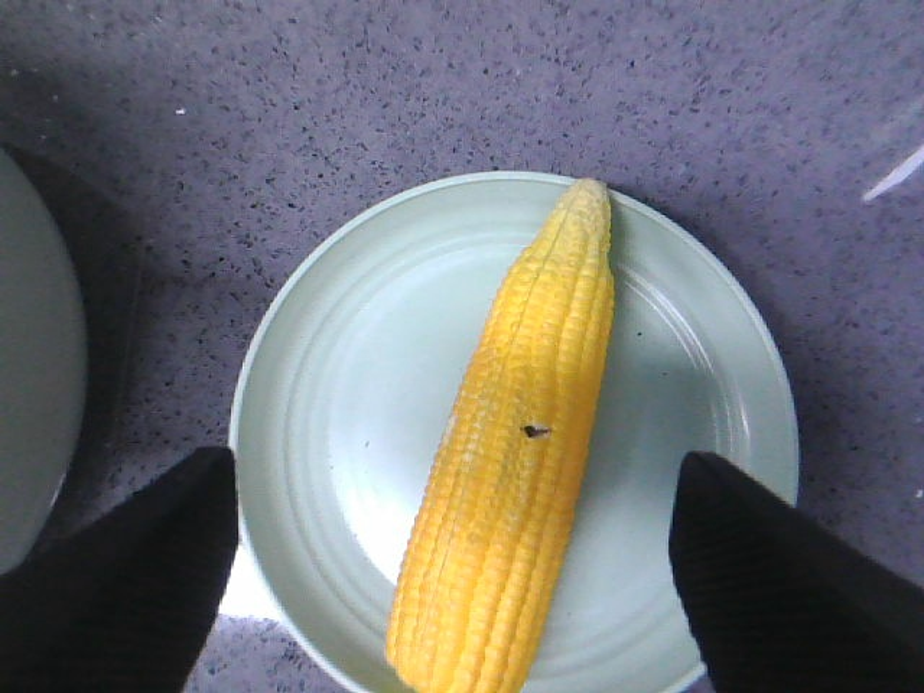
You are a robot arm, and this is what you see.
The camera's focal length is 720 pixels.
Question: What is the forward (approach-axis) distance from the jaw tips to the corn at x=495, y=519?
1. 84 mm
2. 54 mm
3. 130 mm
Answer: 1. 84 mm

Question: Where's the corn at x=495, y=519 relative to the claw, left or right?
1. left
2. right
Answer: 2. right

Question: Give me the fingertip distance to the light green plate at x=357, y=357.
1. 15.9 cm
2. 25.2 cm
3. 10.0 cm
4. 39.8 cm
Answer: 1. 15.9 cm

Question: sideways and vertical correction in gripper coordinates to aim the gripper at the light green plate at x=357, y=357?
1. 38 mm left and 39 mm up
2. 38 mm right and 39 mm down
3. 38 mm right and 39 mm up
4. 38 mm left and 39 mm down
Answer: 4. 38 mm left and 39 mm down

